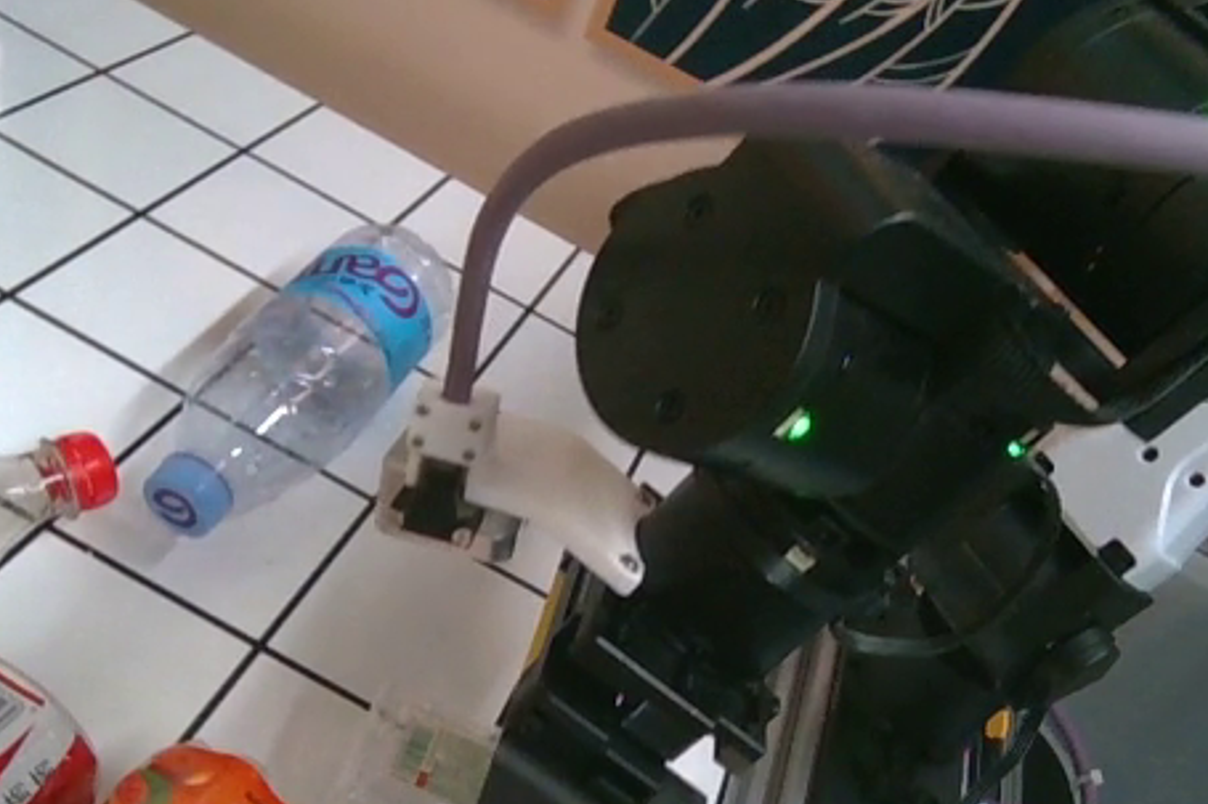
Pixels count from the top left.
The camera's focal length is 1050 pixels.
### Teleop here, how wide is the blue-capped bottle located at (x=314, y=364) so I can set the jaws? Report lengths in centimeters.
6.7 centimetres

### Give me the depth of the blue-capped bottle located at (x=314, y=364). Report lengths in centimeters.
44.7 centimetres

